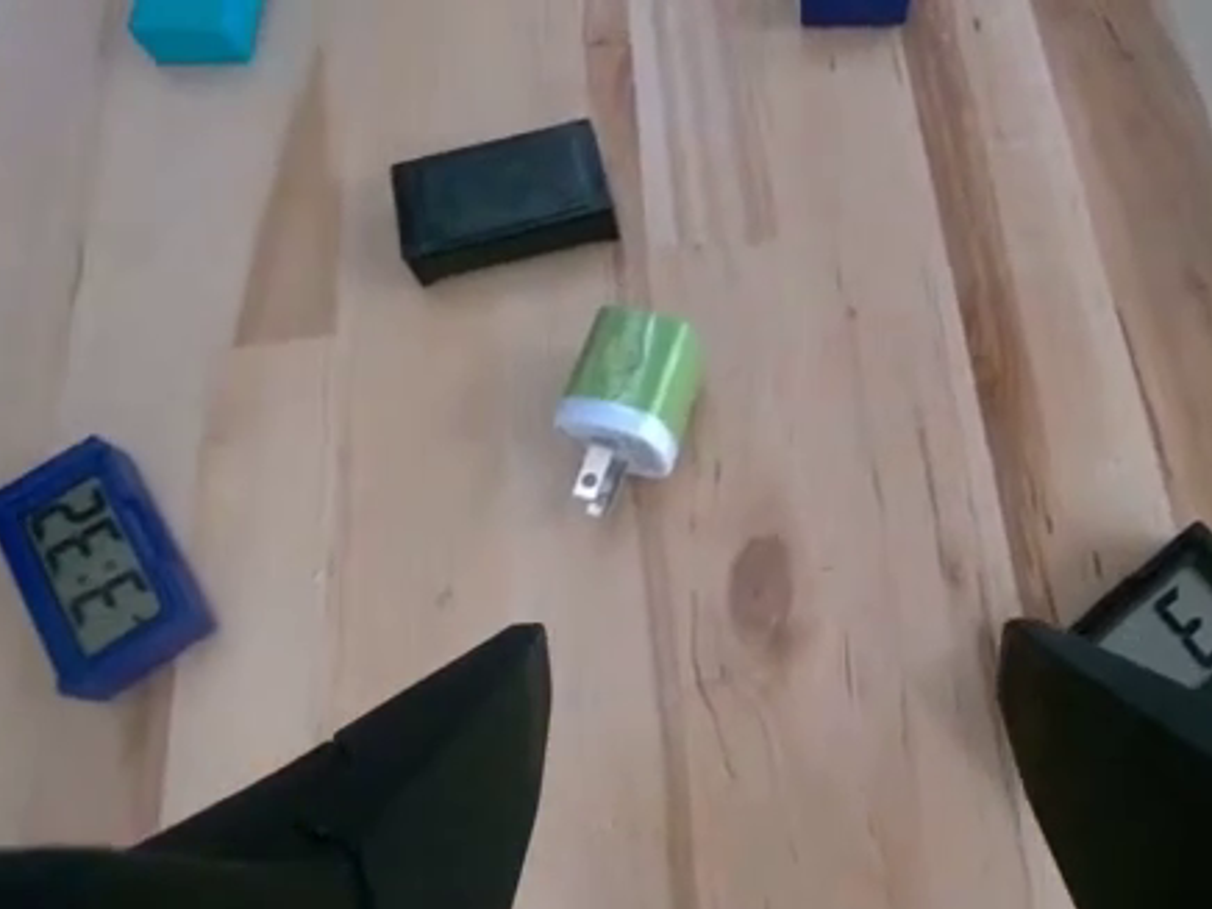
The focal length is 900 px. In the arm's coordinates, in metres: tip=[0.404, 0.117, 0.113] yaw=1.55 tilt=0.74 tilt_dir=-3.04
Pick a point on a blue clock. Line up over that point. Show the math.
Blue clock: pixel (112, 596)
Going straight down, the gripper lands at: (805, 755)
Gap right in the picture: about -0.176 m
Gap up in the picture: about 0.037 m
Picture right, in the arm's axes = (cos(yaw), sin(yaw)) = (cos(1.55), sin(1.55)) = (0.021, 1.000)
Picture up, in the arm's axes = (-sin(yaw), cos(yaw)) = (-1.000, 0.021)
Move = gap right * picture right + gap up * picture up = -0.176 * (0.021, 1.000) + 0.037 * (-1.000, 0.021) = (-0.041, -0.175) m
New position = tip + move = (0.404, 0.117) + (-0.041, -0.175) = (0.363, -0.058) m
Distance to move = sqrt((-0.041)^2 + (-0.175)^2) = 0.180 m
Lined up to begin with (within 0.02 m)? 0.180 >= 0.02, so no
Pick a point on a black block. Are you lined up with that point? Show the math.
Black block: pixel (501, 204)
Going straight down, the gripper lands at: (805, 755)
Gap right in the picture: about -0.082 m
Gap up in the picture: about 0.152 m
Picture right, in the arm's axes = (cos(yaw), sin(yaw)) = (cos(1.55), sin(1.55)) = (0.021, 1.000)
Picture up, in the arm's axes = (-sin(yaw), cos(yaw)) = (-1.000, 0.021)
Move = gap right * picture right + gap up * picture up = -0.082 * (0.021, 1.000) + 0.152 * (-1.000, 0.021) = (-0.154, -0.079) m
New position = tip + move = (0.404, 0.117) + (-0.154, -0.079) = (0.250, 0.038) m
Distance to move = sqrt((-0.154)^2 + (-0.079)^2) = 0.173 m
Lined up (within 0.02 m)? 0.173 >= 0.02, so no
